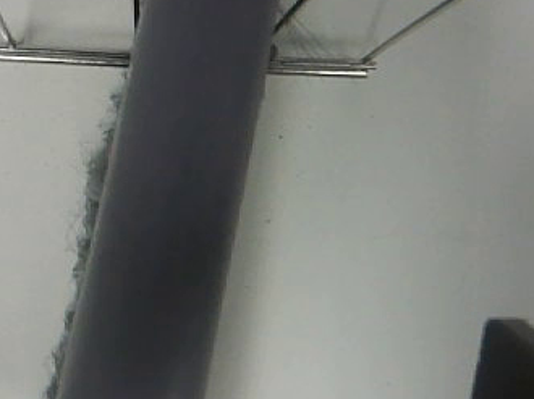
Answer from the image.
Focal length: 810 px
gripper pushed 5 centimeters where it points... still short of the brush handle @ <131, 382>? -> nope
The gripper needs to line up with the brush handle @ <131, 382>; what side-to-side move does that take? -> Around 1.8 centimeters left.
